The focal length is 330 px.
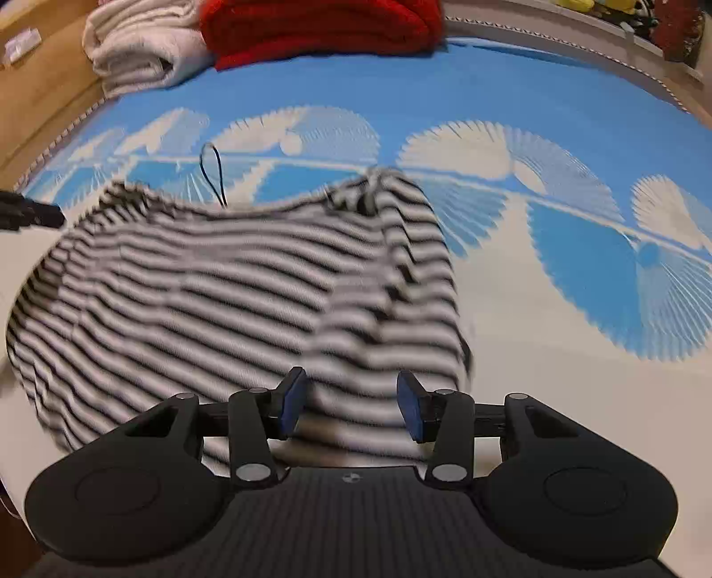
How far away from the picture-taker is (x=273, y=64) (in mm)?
632

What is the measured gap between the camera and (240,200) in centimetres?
35.2

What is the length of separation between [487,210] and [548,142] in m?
0.191

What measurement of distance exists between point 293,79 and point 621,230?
0.612m

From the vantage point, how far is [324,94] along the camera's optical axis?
486 millimetres

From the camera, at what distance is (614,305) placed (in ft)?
0.748

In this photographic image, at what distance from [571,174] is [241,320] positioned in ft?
1.290

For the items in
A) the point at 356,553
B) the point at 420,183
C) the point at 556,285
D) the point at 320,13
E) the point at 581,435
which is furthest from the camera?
the point at 320,13

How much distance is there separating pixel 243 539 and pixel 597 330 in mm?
283

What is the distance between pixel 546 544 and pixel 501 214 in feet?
1.015

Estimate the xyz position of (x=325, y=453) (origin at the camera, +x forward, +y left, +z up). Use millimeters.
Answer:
(138, 13, -69)

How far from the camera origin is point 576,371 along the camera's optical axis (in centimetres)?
20.6

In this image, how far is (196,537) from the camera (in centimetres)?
3.8

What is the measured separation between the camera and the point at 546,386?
205 mm

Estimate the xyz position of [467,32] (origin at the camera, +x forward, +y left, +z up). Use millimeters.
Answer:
(663, -318, 745)

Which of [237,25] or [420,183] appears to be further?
[237,25]

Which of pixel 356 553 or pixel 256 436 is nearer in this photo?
pixel 356 553

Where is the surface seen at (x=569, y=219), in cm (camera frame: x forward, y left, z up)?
(28.4, -22.3, 8.2)

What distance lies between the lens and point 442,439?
0.071 m

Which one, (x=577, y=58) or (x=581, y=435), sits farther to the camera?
(x=577, y=58)

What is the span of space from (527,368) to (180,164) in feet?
1.659

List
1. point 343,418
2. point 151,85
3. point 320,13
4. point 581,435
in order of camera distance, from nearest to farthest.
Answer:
point 581,435 → point 343,418 → point 320,13 → point 151,85

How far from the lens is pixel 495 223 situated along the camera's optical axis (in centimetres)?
29.0
